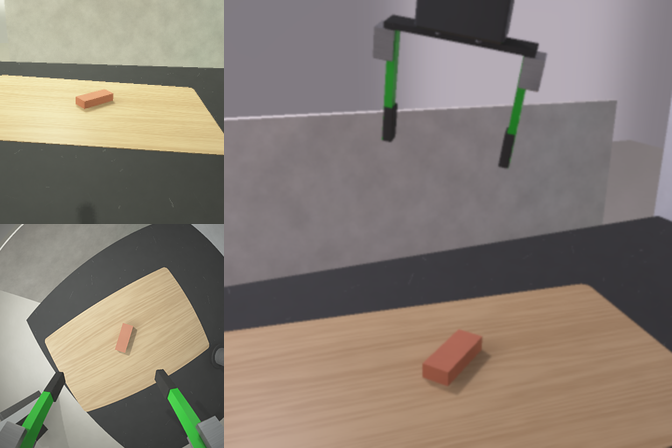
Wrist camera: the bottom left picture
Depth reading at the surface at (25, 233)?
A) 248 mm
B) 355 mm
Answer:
A
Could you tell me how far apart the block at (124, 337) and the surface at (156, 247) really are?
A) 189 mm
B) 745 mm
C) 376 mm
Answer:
C
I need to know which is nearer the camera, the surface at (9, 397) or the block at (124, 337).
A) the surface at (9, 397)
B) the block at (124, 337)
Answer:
B
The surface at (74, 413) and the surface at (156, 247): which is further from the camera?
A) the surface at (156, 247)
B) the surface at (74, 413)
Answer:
B
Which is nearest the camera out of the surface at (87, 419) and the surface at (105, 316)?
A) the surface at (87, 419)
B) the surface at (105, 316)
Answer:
B
